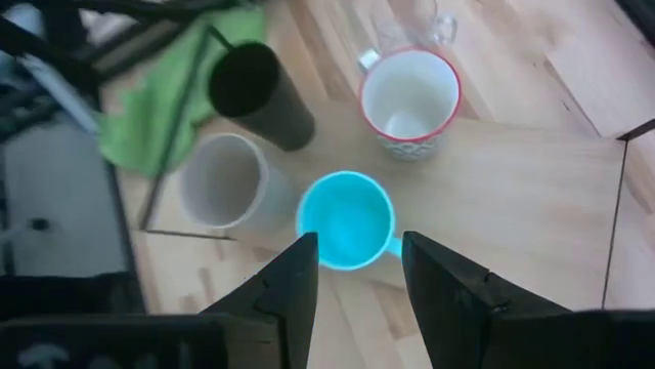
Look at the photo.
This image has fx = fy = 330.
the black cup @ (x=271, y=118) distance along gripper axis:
8.4 inches
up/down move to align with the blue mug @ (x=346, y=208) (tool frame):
3.8 inches down
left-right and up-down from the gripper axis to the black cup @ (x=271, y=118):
2.5 inches to the left / 0.3 inches up
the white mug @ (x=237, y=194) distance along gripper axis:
9.6 inches
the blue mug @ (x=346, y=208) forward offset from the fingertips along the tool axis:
9.5 inches
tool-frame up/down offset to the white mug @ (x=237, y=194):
3.2 inches down
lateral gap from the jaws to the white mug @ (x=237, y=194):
4.4 inches to the left
